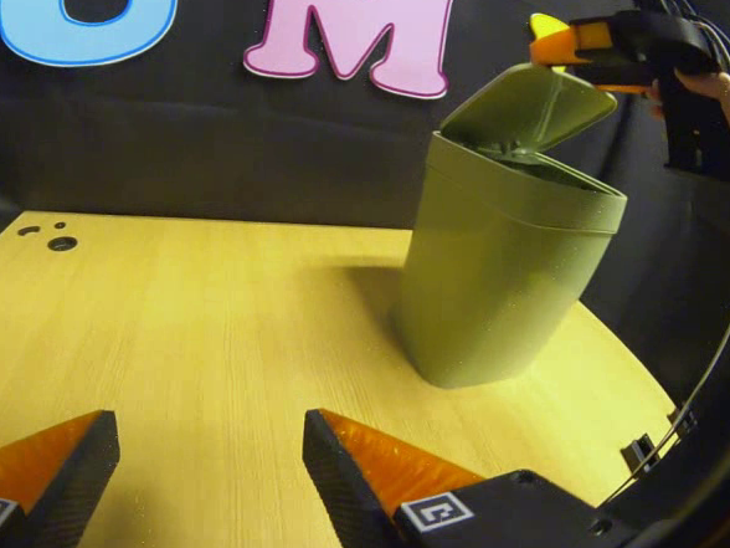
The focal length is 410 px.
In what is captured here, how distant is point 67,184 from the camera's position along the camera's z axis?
53.1cm

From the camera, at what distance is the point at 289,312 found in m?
0.534

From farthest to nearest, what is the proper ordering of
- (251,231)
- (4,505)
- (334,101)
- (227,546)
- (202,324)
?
(251,231), (334,101), (202,324), (227,546), (4,505)

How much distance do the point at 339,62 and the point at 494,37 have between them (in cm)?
31.7

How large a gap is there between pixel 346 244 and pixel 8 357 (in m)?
0.603

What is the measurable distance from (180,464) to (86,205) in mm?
566

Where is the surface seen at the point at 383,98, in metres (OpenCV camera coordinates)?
(0.052, -0.322, 0.612)

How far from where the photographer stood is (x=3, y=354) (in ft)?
0.977

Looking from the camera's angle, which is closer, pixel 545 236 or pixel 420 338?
pixel 545 236

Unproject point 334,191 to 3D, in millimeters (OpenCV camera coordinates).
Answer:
(-52, -170, 722)

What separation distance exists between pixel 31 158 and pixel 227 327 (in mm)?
482

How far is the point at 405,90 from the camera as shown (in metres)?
0.608

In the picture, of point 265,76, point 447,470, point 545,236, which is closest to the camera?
point 447,470

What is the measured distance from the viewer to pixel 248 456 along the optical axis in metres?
0.321

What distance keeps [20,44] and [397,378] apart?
754 mm

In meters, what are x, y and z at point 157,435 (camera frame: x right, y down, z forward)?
(-0.176, 0.177, 0.305)

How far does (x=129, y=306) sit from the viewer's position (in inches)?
17.70

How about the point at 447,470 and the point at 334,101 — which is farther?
the point at 334,101

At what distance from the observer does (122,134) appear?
507mm

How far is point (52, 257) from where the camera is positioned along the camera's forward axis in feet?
1.574

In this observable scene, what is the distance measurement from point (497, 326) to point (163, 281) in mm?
449

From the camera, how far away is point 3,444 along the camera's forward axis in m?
0.216

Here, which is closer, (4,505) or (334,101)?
(4,505)
